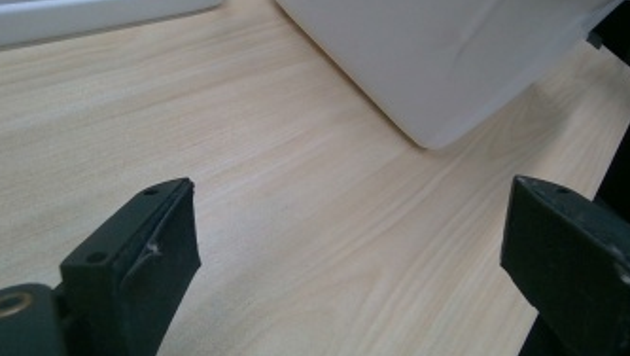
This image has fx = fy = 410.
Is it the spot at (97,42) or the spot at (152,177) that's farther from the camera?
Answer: spot at (97,42)
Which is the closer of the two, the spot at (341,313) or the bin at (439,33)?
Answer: spot at (341,313)
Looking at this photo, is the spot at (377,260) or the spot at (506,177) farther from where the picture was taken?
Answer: spot at (506,177)
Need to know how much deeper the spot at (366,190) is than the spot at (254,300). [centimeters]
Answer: 6.1
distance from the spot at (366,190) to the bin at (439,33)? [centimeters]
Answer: 9.3
